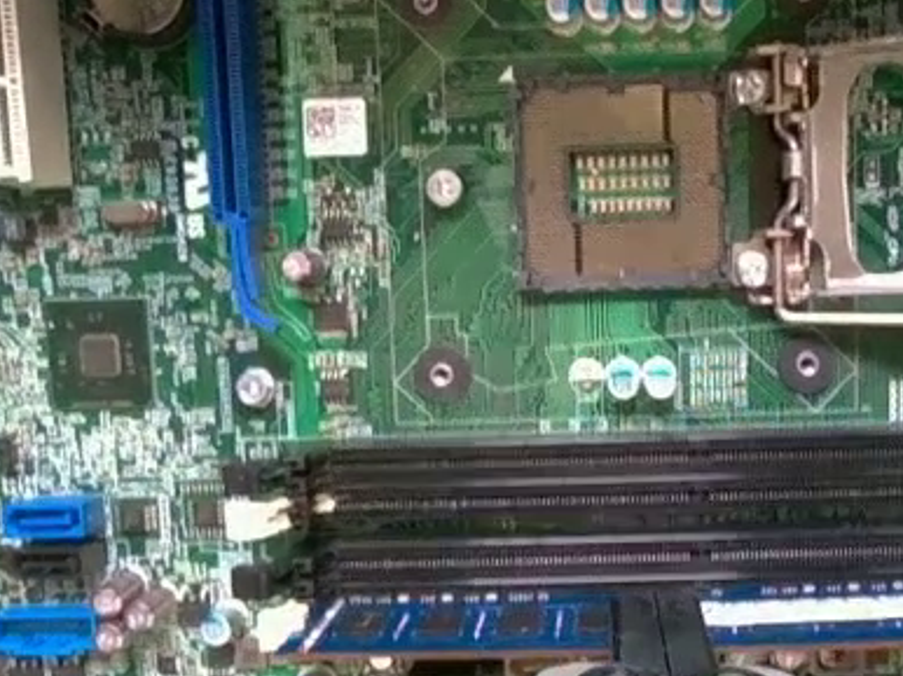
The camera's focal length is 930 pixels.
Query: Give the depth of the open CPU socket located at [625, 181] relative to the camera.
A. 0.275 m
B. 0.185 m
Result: B
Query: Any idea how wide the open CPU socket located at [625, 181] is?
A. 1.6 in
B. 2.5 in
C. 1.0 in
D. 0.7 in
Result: A
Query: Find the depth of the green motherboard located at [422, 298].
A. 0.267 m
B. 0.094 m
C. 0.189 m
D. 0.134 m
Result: C
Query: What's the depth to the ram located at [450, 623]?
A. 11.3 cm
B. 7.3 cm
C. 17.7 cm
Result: C
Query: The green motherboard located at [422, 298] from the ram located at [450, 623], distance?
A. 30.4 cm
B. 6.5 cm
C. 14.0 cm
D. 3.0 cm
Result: B
